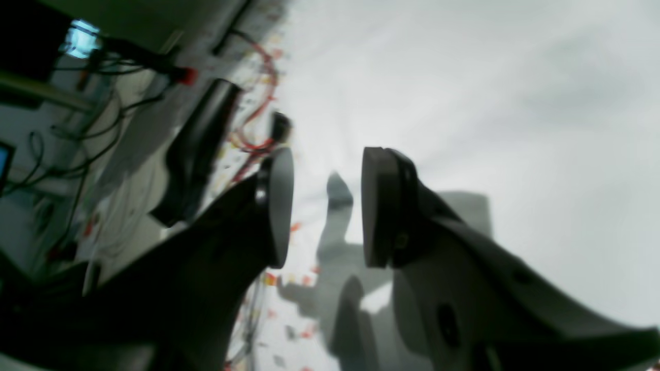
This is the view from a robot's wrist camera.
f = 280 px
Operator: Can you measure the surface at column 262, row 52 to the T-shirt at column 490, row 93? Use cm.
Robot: 27 cm
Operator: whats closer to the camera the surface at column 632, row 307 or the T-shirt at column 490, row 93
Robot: the surface at column 632, row 307
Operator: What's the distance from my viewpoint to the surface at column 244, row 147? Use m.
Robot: 0.29 m
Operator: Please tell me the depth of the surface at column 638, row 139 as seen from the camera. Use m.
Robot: 0.10 m
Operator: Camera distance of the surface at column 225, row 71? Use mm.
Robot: 388 mm
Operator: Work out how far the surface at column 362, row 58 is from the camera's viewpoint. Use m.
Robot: 0.21 m
